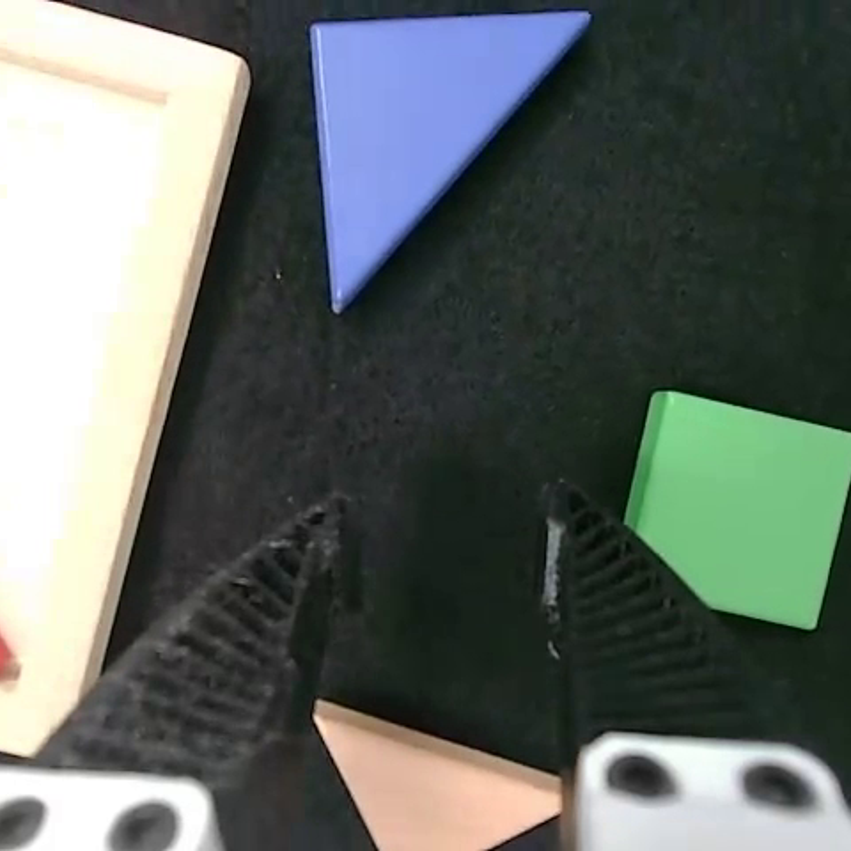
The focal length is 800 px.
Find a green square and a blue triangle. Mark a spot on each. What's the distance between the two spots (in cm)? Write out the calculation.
Green square: at (741, 507), depth ≈ 14.0 cm
Blue triangle: at (406, 116), depth ≈ 13.6 cm
Offset across the image ≈ 8.8 cm
Depth offset = 14.0 - 13.6 = 0.4 cm
Distance = √(offset across the image² + depth offset²) = √(8.8² + 0.4²) = 8.8 cm
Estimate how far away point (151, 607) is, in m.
0.14
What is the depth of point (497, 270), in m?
0.15
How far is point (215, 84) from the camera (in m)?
0.14
